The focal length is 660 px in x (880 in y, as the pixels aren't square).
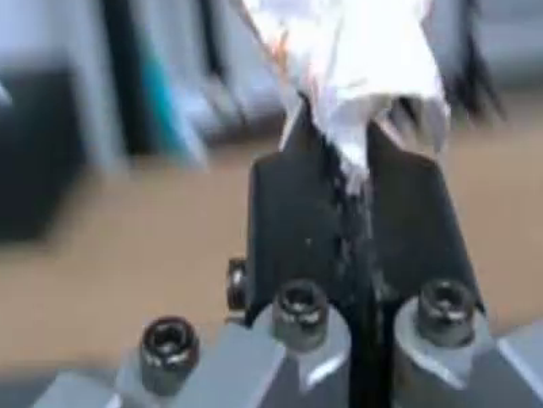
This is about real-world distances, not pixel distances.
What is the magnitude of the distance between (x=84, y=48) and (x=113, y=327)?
43.7 centimetres

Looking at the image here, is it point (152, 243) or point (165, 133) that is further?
point (165, 133)

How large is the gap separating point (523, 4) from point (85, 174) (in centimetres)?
242.4

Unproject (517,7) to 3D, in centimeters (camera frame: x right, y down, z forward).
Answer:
(101.2, -60.7, 265.0)

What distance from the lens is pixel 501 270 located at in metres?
0.454

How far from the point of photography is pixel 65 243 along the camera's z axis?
1.840ft

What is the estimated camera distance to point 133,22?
755mm

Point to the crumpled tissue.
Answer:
[318, 8]

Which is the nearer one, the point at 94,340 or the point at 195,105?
the point at 94,340

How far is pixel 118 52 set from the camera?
0.760m

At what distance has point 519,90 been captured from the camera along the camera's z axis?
264.4 centimetres

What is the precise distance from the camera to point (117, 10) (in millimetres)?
741

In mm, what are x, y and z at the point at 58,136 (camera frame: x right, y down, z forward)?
(-186, -45, 574)

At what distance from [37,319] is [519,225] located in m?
0.361

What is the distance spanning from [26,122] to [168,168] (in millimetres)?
149

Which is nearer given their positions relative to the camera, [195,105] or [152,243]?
[152,243]

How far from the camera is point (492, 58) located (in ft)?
8.978

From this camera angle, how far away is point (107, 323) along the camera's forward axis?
18.62 inches
